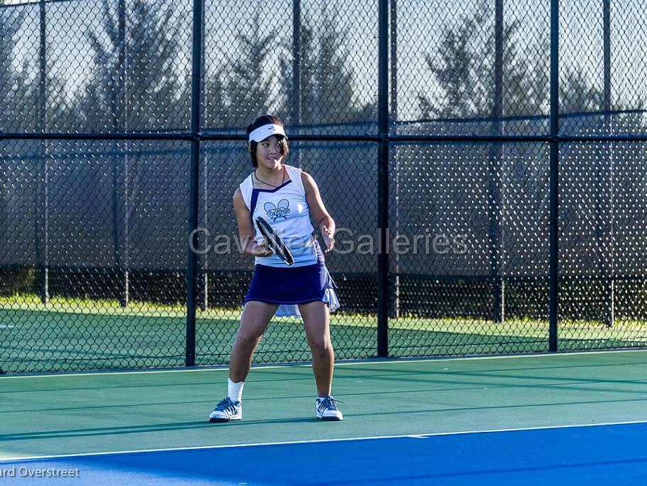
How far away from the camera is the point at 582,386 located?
51.9 ft

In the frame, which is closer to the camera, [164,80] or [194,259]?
[194,259]

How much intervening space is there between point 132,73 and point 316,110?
125 inches

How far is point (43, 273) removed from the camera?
3032cm

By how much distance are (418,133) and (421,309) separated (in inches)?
75.7

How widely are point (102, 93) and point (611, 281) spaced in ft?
23.1

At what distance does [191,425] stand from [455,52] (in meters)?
12.9

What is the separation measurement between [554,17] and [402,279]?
7212 mm

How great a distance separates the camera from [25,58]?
97.7 ft

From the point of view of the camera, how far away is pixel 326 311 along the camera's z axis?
501 inches

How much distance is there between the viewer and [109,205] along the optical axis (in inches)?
1140

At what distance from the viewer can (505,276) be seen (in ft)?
81.9

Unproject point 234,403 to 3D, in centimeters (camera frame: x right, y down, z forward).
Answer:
(-47, 84, 1280)

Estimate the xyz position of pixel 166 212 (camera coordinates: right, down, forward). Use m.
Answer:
(-1.81, -0.35, 28.09)

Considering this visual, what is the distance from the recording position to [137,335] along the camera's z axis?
2460 centimetres

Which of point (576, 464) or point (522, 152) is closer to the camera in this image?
point (576, 464)

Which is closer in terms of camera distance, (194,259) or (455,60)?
(194,259)

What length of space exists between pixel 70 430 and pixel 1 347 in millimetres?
9494

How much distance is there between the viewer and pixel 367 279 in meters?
26.5

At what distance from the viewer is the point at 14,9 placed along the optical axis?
98.5ft

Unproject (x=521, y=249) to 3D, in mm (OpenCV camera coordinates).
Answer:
(2037, 70, 25065)

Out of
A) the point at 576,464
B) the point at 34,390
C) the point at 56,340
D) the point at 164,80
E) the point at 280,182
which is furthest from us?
the point at 164,80

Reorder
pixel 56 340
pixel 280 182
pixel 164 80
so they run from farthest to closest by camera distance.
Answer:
1. pixel 164 80
2. pixel 56 340
3. pixel 280 182
